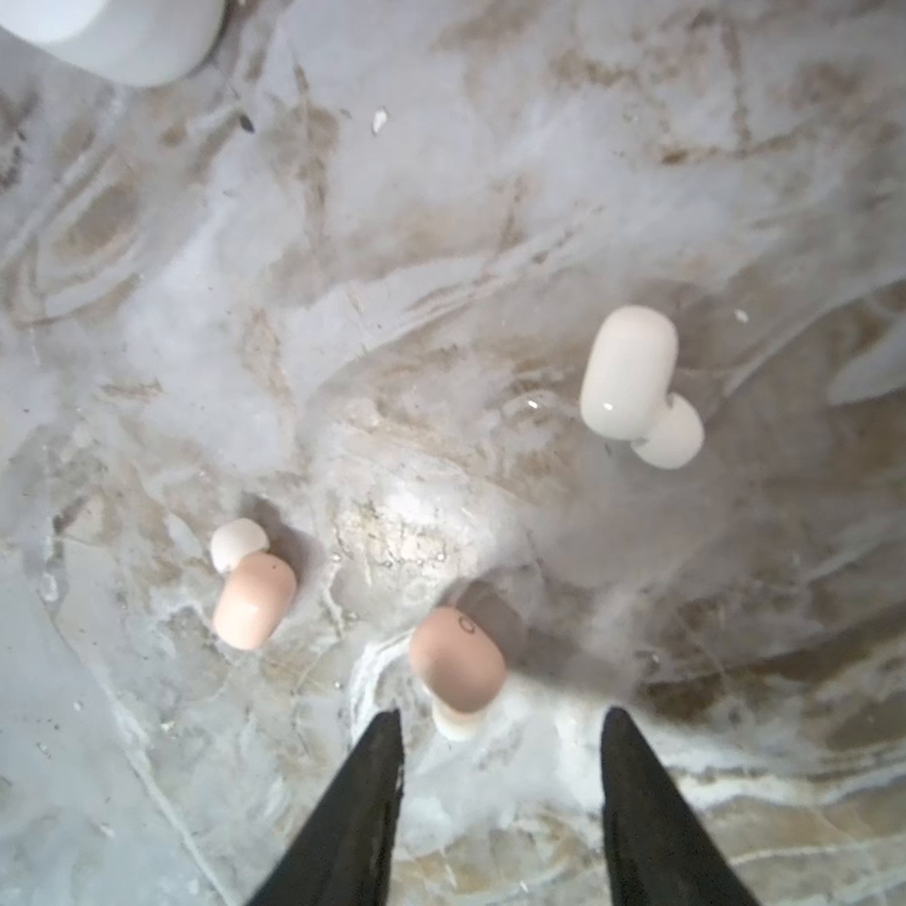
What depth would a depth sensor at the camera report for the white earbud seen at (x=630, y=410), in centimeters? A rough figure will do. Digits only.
8
